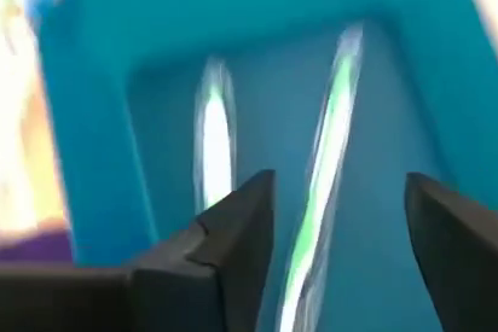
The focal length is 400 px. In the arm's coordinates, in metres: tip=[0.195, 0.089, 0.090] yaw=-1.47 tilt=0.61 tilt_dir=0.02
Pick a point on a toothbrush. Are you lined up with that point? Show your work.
Toothbrush: pixel (306, 279)
Spot straight below the gripper: (312, 202)
Error right in the image ~ -0.004 m
Error up in the image ~ -0.038 m
Image right, in the arm's axes = (cos(yaw), sin(yaw)) = (cos(-1.47), sin(-1.47)) = (0.101, -0.995)
Image up, in the arm's axes = (-sin(yaw), cos(yaw)) = (0.995, 0.101)
Move = error right * image right + error up * image up = -0.004 * (0.101, -0.995) + (-0.038) * (0.995, 0.101) = (-0.038, 0.000) m
Goal = tip + move = (0.195, 0.089) + (-0.038, 0.000) = (0.157, 0.089) m
Distance to move = sqrt((-0.038)**2 + 0.000**2) = 0.038 m
Lined up (within 0.02 m)? 0.038 >= 0.02, so no
